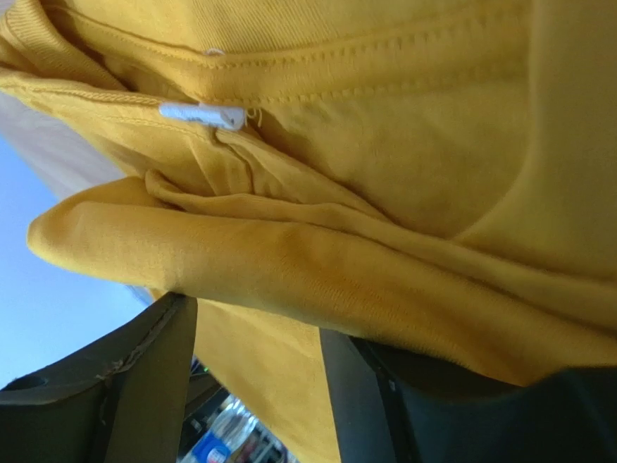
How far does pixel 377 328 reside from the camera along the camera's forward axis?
95 mm

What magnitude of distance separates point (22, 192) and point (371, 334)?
71.8 centimetres

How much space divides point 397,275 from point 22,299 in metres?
0.787

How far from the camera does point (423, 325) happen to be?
9.3cm

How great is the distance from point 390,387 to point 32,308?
2.677 feet

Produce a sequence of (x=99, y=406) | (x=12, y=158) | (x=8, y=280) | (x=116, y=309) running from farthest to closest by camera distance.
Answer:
(x=116, y=309) > (x=8, y=280) > (x=12, y=158) > (x=99, y=406)

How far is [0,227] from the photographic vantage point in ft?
2.101

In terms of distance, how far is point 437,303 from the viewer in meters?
0.094

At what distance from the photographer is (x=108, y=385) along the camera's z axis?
0.065 meters

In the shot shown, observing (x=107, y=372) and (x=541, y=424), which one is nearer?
(x=541, y=424)

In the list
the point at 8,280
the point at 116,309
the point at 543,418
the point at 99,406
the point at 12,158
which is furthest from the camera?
the point at 116,309

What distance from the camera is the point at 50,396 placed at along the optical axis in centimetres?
5.1

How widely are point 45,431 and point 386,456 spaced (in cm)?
4.9

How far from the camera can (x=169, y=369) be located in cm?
10.3

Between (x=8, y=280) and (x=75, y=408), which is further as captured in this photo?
(x=8, y=280)

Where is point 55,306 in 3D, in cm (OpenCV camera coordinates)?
(-44.4, 13.1, 75.0)

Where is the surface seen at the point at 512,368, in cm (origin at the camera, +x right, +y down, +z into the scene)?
(3.9, 2.6, 9.2)

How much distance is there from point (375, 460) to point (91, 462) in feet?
0.149

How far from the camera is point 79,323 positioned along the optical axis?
0.797m

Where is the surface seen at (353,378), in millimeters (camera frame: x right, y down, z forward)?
(9, 30, 94)

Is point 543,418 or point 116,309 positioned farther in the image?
point 116,309

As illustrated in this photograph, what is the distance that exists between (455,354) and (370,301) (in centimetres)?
1.9

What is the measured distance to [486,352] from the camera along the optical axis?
0.301ft
